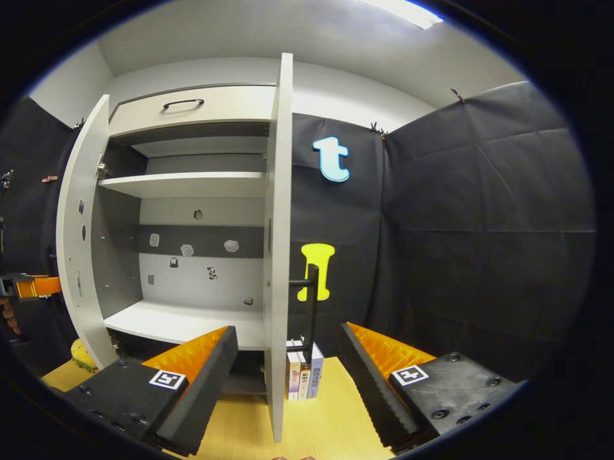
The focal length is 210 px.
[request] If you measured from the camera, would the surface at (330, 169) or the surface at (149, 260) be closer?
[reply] The surface at (149, 260).
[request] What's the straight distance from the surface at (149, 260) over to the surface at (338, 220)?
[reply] 86.7 cm.
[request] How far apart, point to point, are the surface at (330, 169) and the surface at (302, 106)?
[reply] 51.7 cm.
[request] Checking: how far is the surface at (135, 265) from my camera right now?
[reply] 55.5 cm.
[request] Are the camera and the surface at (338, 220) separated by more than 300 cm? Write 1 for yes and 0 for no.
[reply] 0
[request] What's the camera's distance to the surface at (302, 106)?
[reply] 106.6 cm.
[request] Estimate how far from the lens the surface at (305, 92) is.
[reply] 109.3 cm.
